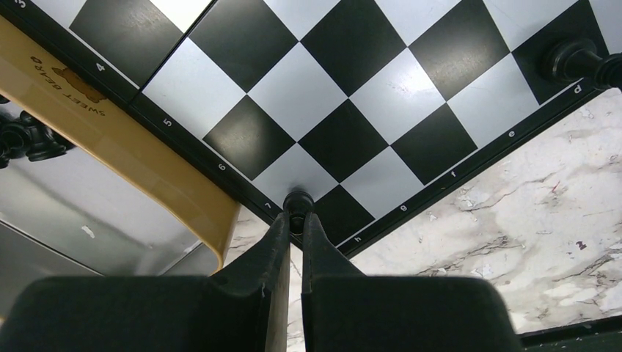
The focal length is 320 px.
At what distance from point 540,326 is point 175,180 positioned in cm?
30.3

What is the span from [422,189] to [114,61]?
15.4 cm

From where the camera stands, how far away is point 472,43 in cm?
13.1

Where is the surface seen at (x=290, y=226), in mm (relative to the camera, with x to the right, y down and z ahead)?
(-10, 19, 128)

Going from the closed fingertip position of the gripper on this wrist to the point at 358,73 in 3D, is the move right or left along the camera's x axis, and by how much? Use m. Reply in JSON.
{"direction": "right", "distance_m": 0.026}

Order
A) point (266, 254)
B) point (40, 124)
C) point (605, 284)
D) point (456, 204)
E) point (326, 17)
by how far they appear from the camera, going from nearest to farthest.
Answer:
point (266, 254) < point (326, 17) < point (40, 124) < point (456, 204) < point (605, 284)

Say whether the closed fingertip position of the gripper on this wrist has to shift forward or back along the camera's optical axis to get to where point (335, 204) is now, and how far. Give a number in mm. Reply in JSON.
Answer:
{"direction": "forward", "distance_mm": 20}

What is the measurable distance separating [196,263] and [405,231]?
0.453 ft

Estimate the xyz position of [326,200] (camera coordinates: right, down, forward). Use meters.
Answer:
(0.006, 0.011, 0.168)

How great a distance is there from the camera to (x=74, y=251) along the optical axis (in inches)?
7.71

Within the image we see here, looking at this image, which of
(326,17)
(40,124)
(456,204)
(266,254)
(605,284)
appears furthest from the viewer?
(605,284)

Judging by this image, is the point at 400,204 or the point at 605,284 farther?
the point at 605,284

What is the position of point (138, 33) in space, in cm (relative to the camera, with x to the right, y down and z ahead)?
(-7.0, -5.8, 12.5)

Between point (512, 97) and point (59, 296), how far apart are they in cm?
16.8

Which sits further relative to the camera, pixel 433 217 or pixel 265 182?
pixel 433 217

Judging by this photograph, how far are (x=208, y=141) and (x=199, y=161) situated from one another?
12 millimetres

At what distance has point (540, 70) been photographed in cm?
13.7

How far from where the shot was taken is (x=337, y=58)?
132 mm

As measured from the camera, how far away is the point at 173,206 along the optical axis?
0.130m

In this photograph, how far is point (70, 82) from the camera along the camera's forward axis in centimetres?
12.6

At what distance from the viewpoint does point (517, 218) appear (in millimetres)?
201

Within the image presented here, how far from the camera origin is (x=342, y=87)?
0.138 metres

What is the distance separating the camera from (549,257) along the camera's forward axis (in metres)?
0.220

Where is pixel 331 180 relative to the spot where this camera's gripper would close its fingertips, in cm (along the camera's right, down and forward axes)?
(1.6, -1.8, 1.3)

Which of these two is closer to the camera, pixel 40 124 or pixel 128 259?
pixel 40 124

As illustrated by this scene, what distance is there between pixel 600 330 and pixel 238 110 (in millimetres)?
341

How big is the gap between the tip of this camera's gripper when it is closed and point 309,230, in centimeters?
3.1
